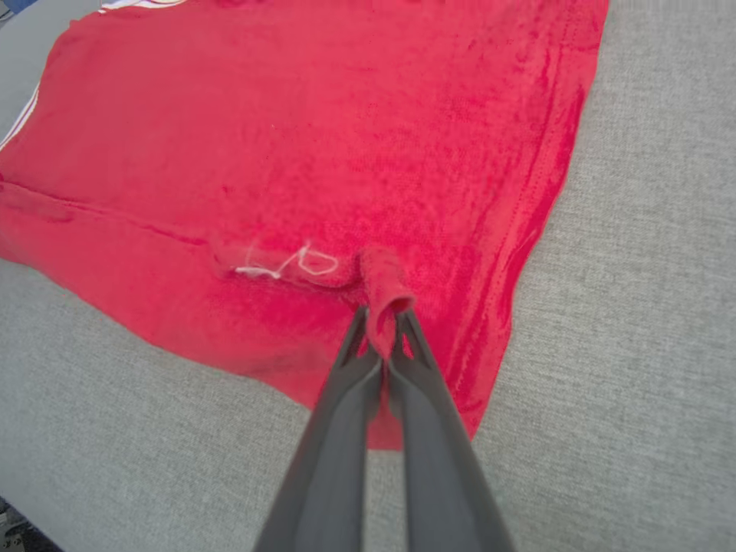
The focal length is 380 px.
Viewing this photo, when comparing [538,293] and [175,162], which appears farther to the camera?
[175,162]

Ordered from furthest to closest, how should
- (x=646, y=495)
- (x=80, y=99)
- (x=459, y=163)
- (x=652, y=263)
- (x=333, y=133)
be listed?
1. (x=80, y=99)
2. (x=333, y=133)
3. (x=459, y=163)
4. (x=652, y=263)
5. (x=646, y=495)

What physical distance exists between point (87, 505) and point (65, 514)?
0.058ft

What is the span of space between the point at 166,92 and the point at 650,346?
1.026 feet

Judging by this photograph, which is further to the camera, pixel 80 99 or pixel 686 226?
pixel 80 99

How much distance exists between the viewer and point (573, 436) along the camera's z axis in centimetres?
13.5

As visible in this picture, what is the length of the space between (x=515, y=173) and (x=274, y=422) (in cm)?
15.5

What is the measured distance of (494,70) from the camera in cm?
19.2

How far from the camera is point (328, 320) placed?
6.47 inches

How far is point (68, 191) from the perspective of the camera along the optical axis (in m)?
0.248

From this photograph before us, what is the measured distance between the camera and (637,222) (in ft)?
0.495

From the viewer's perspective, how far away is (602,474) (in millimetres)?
129

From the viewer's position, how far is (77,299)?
0.731 ft

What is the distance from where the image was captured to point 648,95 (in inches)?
6.65

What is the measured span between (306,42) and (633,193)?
0.210 meters

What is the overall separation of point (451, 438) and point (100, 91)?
0.354 m

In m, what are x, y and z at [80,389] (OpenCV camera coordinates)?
(-0.161, 0.064, 0.207)

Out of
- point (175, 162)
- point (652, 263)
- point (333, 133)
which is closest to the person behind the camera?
point (652, 263)

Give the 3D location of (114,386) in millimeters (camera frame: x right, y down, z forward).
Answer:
(-136, 59, 199)

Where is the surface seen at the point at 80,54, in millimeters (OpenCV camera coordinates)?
(-246, -189, 310)

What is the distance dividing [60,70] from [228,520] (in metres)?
0.380

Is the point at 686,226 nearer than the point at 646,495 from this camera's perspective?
No

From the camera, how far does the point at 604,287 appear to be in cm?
14.6
